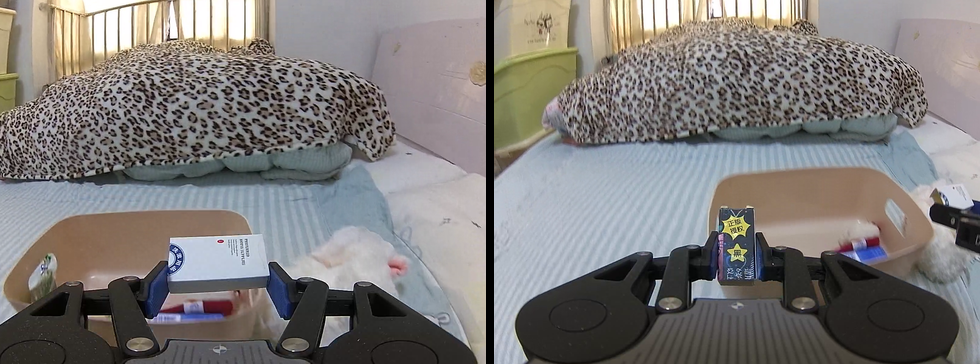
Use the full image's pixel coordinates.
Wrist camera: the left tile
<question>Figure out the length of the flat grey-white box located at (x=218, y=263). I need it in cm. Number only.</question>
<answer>5.1</answer>
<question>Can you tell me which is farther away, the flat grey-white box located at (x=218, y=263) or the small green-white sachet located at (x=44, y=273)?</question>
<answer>small green-white sachet</answer>
